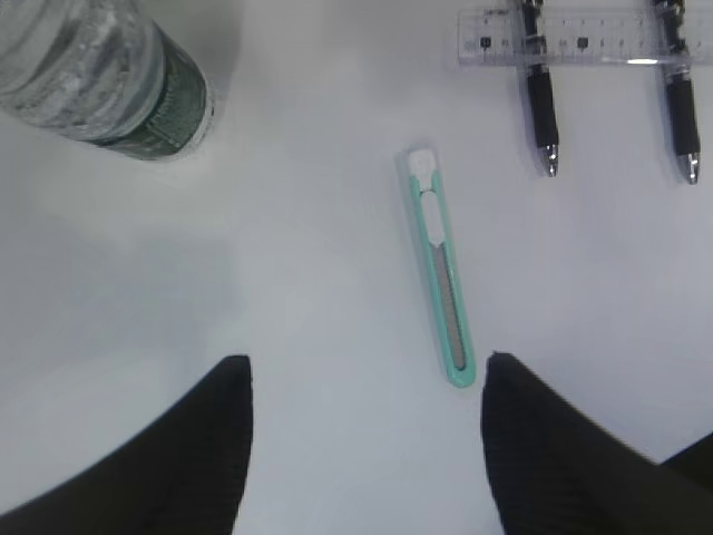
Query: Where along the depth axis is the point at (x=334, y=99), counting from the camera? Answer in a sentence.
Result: I'd say 11.7 in.
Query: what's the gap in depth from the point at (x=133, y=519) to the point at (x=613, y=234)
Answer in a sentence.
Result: Depth difference is 9.2 in.
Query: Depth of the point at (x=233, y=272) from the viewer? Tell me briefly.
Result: Close to 11.8 in.
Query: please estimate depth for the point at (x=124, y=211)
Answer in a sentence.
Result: That's 11.9 in.
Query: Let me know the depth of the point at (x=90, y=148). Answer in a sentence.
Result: It's roughly 11.9 in from the lens.
